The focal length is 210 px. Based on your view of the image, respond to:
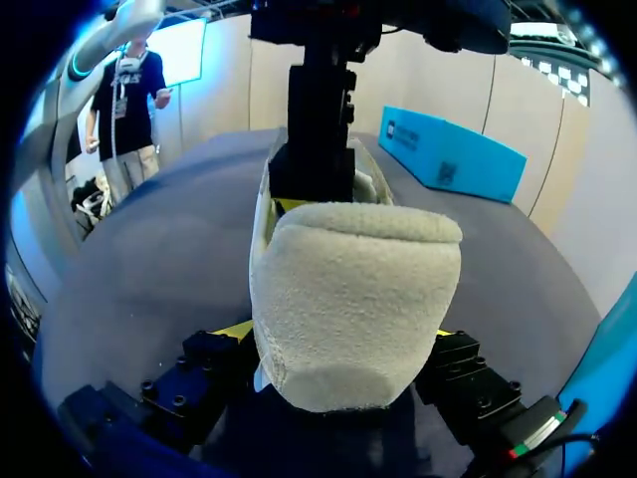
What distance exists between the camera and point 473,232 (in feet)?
0.870

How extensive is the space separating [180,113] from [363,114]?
1643mm

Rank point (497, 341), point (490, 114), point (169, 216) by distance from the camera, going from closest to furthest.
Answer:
1. point (497, 341)
2. point (169, 216)
3. point (490, 114)

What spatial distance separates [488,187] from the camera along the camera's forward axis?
1.226ft

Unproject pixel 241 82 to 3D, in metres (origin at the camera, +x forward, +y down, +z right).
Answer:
(1.313, -1.445, -0.810)

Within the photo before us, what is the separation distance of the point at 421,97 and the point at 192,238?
1.922 meters

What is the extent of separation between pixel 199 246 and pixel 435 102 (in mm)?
1964

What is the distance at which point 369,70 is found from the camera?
1.179 meters

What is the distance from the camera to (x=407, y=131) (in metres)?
0.426

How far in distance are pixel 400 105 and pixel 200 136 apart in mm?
1822

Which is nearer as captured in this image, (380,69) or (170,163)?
(170,163)

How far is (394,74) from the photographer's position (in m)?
1.226

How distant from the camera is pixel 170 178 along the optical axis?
0.339 meters

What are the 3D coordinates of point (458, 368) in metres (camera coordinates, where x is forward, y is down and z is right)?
(0.058, 0.047, 0.047)

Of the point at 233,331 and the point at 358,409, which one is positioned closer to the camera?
the point at 358,409

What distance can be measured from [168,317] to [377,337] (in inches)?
6.50

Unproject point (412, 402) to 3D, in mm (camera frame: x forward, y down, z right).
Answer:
(104, 106, 54)

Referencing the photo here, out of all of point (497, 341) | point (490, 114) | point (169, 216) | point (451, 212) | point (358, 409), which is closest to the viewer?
point (358, 409)

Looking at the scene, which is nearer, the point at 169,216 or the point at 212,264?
the point at 212,264

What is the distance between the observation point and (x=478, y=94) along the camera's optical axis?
3.921 feet

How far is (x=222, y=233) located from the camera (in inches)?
8.41

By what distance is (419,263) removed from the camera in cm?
5.7

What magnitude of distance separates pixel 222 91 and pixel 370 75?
50.43 inches
